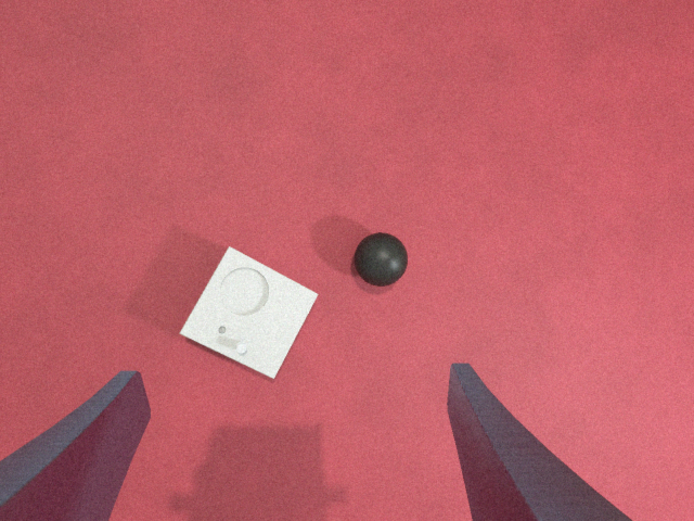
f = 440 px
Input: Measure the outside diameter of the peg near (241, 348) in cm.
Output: 0.6 centimetres
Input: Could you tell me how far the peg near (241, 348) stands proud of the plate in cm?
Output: 1.1 centimetres
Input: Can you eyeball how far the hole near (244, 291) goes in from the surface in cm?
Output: 0.3 centimetres
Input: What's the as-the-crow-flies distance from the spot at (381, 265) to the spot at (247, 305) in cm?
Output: 9.9 centimetres
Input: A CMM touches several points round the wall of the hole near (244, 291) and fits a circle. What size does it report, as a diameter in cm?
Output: 3.3 centimetres
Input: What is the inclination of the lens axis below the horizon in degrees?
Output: 75°
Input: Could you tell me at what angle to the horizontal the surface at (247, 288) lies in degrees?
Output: 0°
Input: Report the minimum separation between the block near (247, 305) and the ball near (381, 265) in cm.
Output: 3.7 centimetres
